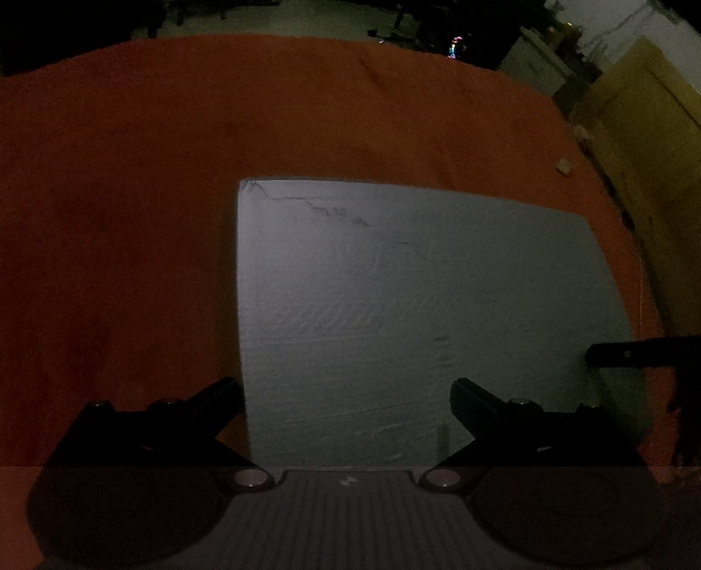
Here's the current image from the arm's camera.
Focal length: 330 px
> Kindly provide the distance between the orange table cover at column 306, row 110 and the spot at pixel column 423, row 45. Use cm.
153.1 cm.
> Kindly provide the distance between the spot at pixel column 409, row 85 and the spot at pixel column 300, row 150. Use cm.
33.4 cm.
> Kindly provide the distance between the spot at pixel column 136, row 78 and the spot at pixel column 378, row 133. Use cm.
46.9 cm.
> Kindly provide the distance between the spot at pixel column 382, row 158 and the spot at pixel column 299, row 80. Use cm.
23.7 cm.
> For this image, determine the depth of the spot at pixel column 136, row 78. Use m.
0.398 m.
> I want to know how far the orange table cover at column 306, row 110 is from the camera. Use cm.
43.5 cm.
